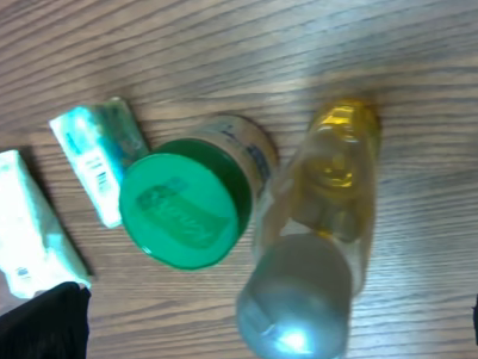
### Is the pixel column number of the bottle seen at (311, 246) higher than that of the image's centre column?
Yes.

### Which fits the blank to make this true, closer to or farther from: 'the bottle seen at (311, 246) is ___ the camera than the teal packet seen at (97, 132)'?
Closer to.

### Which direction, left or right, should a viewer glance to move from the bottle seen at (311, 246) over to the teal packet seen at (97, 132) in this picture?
Left.

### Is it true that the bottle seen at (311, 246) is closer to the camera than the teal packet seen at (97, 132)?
Yes.

